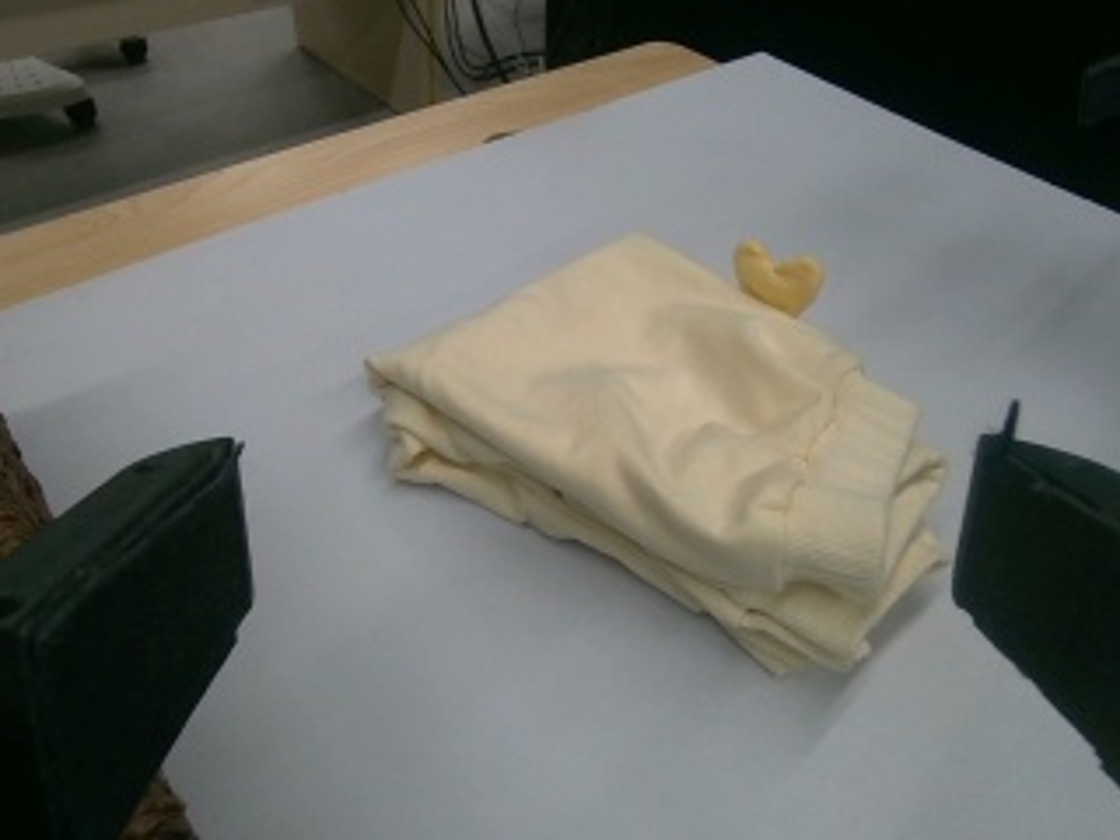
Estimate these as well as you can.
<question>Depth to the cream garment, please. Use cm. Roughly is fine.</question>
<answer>28cm</answer>
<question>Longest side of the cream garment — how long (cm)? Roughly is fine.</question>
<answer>20cm</answer>
